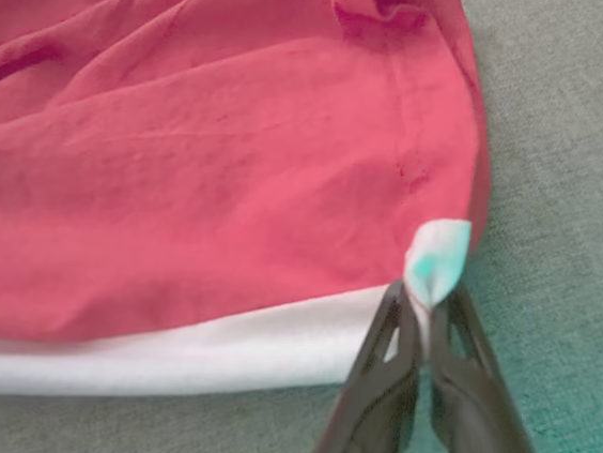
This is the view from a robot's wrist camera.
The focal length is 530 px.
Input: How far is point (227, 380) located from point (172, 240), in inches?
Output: Just about 1.6 in.
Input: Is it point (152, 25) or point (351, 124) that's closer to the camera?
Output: Looks like point (351, 124).
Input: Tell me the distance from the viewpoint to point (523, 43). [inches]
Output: That's 6.3 in.
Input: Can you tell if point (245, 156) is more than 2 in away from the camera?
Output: Yes
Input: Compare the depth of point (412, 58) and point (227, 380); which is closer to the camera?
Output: Going with point (227, 380).
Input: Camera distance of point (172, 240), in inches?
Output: 5.5 in or so.
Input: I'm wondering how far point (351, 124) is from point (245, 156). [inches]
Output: Straight line: 1.2 in.
